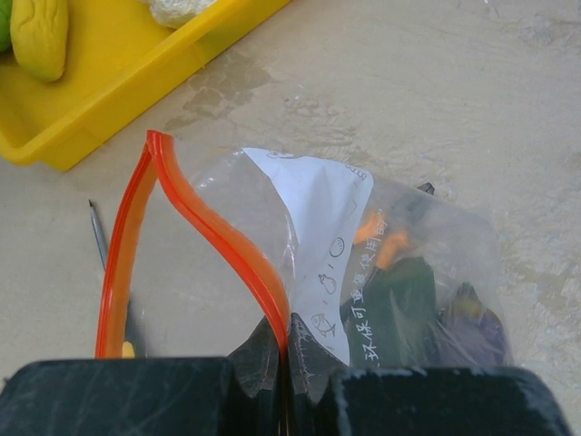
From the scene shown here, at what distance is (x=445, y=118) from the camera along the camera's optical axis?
363mm

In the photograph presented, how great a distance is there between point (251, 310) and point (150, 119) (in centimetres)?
21.3

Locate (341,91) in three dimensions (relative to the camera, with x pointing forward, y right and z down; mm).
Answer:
(380, 49, -122)

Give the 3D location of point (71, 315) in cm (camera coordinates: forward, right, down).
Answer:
(34.1, -19.2, 8.5)

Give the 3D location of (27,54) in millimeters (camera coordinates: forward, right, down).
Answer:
(376, -253, -158)

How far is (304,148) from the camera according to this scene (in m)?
0.366

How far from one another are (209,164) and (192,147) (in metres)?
0.024

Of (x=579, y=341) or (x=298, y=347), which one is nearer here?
(x=298, y=347)

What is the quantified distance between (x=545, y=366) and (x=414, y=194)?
16.5 centimetres

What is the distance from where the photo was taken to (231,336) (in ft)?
1.064

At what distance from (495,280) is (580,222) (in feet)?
0.295

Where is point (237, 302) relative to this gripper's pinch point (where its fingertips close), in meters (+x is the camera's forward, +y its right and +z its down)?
(0.186, -0.042, 0.034)

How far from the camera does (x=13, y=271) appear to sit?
0.357 meters

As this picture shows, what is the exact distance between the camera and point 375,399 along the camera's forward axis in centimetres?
3.2

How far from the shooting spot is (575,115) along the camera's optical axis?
1.157 ft

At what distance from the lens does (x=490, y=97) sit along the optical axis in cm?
36.5

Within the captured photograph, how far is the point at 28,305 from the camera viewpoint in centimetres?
34.7

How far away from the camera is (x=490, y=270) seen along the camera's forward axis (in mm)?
319

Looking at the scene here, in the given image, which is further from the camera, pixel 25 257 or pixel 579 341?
pixel 25 257

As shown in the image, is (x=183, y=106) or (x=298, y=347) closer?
(x=298, y=347)

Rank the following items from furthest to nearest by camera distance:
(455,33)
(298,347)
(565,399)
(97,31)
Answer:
(97,31) > (455,33) > (565,399) > (298,347)

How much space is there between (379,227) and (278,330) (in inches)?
8.73

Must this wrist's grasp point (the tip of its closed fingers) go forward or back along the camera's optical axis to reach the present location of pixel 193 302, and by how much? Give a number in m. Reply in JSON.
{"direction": "forward", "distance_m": 0.189}

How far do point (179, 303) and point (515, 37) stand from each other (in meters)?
0.402

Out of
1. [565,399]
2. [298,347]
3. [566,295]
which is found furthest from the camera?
[566,295]

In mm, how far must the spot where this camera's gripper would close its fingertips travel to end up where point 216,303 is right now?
200

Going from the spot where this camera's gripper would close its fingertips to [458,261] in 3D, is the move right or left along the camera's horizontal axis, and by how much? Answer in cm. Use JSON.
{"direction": "right", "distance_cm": 13.8}
